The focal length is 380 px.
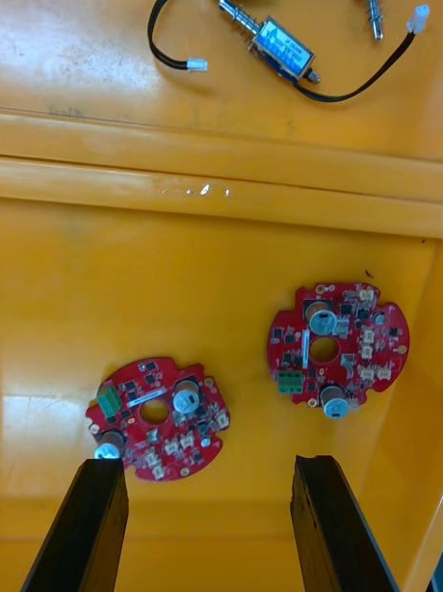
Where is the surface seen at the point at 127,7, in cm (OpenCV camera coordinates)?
(-4.6, -14.0, 17.9)

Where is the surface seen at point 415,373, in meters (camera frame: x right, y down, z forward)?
(0.130, 0.052, 0.256)

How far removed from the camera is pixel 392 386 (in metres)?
0.27

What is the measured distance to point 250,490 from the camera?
29.8 centimetres

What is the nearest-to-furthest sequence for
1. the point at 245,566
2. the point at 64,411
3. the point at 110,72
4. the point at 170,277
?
1. the point at 110,72
2. the point at 170,277
3. the point at 64,411
4. the point at 245,566

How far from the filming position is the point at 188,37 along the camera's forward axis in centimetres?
18.6

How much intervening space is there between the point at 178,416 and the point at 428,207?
187 mm

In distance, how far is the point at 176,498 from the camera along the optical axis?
293 mm

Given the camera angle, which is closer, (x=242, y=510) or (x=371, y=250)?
(x=371, y=250)

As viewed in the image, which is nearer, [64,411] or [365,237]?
[365,237]

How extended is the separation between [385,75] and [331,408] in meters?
0.20

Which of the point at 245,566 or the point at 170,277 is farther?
the point at 245,566

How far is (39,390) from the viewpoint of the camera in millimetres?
247

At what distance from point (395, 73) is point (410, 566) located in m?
0.30

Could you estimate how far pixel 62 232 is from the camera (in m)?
0.21

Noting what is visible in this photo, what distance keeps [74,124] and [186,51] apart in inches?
3.42

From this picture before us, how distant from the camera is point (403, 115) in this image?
210mm

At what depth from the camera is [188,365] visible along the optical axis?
0.25 metres

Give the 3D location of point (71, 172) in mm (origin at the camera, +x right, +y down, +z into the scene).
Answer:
(-58, -48, 143)

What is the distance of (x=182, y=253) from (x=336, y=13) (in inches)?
5.80

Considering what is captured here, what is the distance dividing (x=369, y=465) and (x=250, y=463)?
95mm

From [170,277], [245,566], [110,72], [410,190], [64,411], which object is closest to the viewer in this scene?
[410,190]

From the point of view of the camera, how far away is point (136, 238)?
0.716 ft
